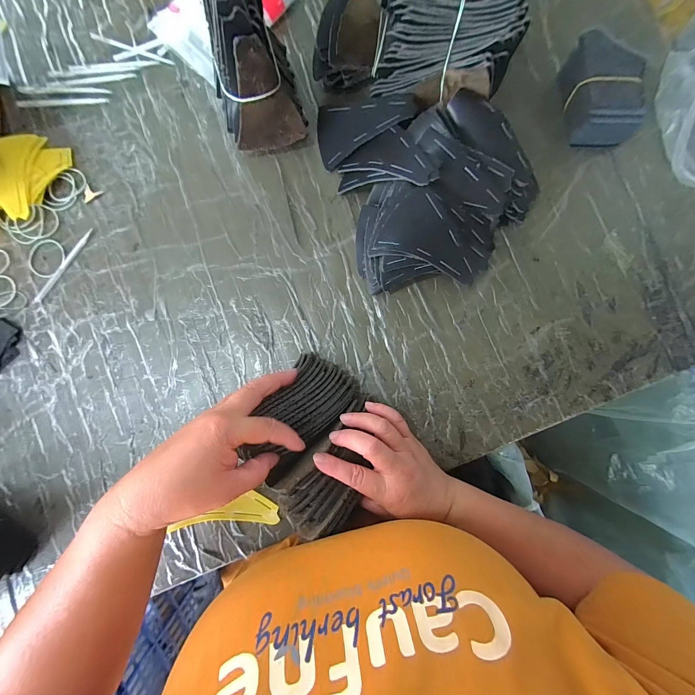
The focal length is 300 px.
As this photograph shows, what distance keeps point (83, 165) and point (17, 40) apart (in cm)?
18.8

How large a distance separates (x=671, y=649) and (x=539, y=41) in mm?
619

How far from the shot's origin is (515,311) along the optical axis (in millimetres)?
370

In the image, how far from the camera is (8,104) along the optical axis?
1.249 ft

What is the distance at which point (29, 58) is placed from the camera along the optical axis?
15.13 inches

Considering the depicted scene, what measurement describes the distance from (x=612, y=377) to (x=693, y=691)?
28.6 cm

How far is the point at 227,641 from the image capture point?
0.627ft

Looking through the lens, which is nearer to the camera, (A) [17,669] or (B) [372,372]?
(A) [17,669]

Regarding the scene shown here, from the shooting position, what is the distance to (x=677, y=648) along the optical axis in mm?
186

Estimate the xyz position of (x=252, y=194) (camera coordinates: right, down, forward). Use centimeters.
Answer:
(-12.1, -19.3, 38.0)

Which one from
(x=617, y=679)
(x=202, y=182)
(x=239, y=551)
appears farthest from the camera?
(x=202, y=182)

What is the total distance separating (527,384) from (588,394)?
75mm

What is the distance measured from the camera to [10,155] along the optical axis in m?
0.366

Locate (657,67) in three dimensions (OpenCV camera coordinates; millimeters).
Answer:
(383, -347, 371)

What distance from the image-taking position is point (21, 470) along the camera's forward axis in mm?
347

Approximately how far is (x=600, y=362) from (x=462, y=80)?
358mm

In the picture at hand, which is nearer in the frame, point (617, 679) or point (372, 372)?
point (617, 679)

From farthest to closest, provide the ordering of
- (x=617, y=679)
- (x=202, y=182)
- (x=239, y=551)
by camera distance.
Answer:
1. (x=202, y=182)
2. (x=239, y=551)
3. (x=617, y=679)

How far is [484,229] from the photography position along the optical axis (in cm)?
34.9

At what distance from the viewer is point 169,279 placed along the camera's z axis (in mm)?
372

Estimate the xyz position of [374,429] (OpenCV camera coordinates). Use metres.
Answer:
(0.027, 0.079, 0.289)

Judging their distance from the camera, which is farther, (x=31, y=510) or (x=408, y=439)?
(x=31, y=510)

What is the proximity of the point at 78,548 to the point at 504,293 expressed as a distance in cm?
46.6
